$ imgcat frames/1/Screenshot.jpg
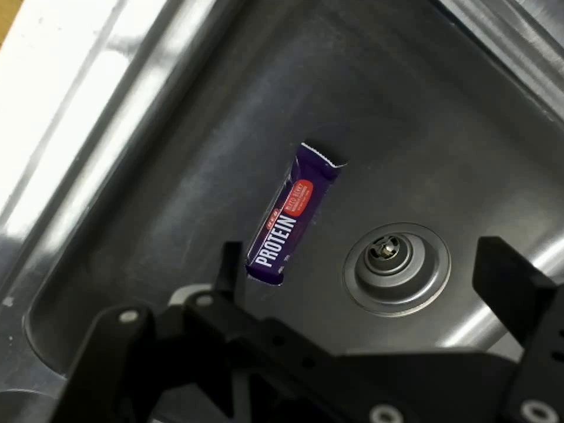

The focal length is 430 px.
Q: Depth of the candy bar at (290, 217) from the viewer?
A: 0.409 meters
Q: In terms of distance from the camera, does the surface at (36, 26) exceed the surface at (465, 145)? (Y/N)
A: N
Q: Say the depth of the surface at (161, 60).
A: 0.227 meters
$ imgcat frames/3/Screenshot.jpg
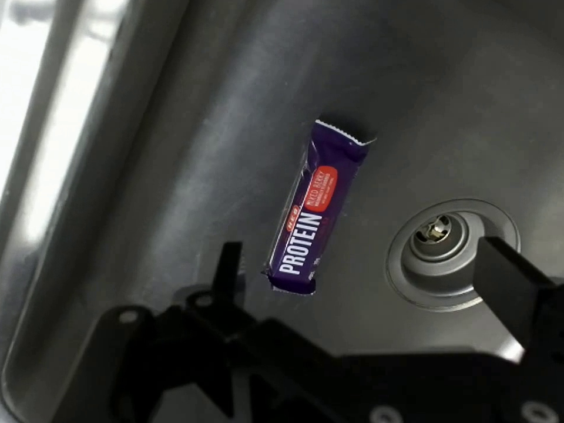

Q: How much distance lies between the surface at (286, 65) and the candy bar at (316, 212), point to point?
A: 0.112 meters
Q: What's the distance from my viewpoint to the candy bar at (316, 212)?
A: 0.334 meters
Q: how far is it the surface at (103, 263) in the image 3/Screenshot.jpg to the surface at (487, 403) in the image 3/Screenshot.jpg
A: 0.292 meters
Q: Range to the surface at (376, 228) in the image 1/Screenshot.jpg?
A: 0.440 meters
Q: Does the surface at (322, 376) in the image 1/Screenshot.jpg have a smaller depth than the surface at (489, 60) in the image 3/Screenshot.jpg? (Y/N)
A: Y
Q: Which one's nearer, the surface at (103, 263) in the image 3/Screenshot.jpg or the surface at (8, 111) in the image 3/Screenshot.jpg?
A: the surface at (8, 111) in the image 3/Screenshot.jpg
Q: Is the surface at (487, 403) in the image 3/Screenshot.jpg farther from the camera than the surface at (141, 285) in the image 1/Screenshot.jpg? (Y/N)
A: N
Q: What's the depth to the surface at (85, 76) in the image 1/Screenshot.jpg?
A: 0.222 meters
